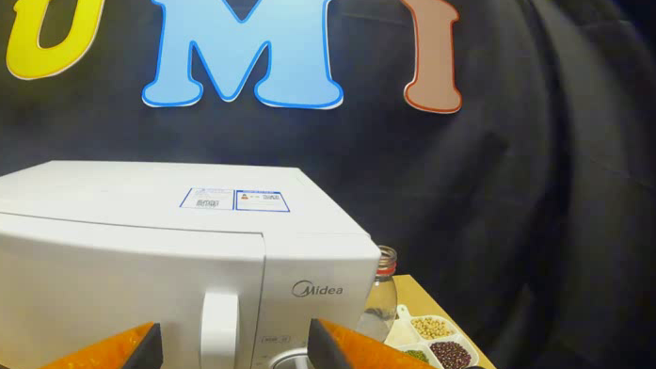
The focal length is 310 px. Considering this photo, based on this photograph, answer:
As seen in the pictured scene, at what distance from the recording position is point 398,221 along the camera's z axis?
0.587 m

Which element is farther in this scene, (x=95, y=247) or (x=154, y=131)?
(x=154, y=131)

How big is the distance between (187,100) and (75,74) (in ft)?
0.797

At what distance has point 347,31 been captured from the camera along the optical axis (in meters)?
0.492

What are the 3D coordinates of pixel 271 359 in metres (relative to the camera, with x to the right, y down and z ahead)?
(-0.030, 0.135, 0.175)

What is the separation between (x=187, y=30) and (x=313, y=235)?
0.484m

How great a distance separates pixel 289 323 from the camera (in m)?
0.168

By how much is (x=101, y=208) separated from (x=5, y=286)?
0.102 m

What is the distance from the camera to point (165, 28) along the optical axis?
0.426m

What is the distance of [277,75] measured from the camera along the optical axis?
19.01 inches

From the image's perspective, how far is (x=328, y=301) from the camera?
171 millimetres

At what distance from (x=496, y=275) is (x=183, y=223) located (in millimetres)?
685

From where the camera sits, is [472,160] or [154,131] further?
[472,160]

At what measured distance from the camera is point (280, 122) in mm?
502

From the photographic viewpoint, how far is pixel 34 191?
176 millimetres

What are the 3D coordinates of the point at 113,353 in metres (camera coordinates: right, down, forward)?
(-0.080, 0.079, 0.083)

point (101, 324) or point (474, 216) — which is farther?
point (474, 216)

